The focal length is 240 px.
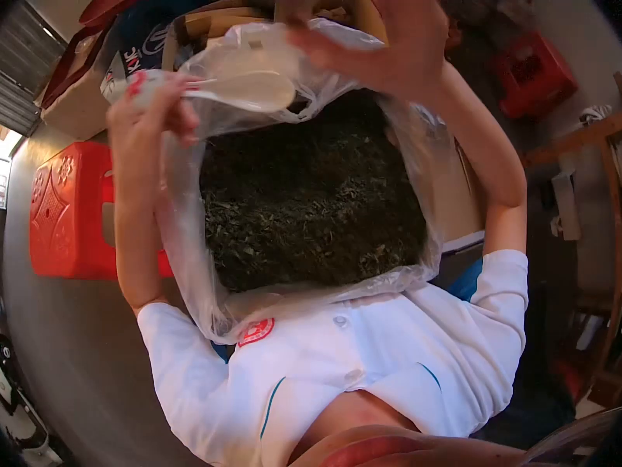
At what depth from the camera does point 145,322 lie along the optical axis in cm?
24.2

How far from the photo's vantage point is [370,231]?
0.827 feet

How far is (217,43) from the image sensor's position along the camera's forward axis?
0.150m

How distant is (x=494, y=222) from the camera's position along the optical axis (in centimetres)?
22.5

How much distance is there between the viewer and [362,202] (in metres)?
0.269

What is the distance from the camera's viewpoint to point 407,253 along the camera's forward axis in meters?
0.262

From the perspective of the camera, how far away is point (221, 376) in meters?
0.196
